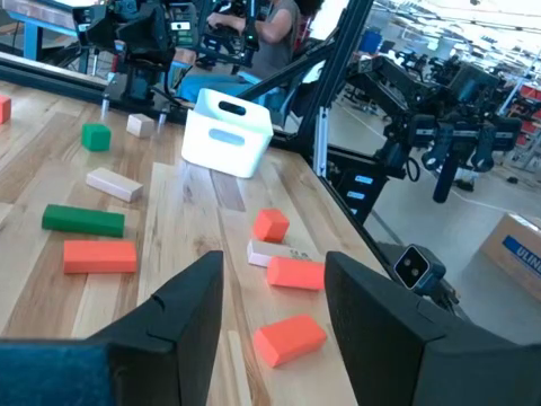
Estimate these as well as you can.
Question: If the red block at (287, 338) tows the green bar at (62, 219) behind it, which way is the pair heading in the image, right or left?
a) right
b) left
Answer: a) right

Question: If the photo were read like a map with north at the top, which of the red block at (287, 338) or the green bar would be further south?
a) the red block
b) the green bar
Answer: a) the red block

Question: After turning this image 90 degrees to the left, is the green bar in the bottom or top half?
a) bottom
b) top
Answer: a) bottom

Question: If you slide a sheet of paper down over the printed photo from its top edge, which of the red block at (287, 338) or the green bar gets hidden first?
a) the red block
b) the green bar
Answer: b) the green bar

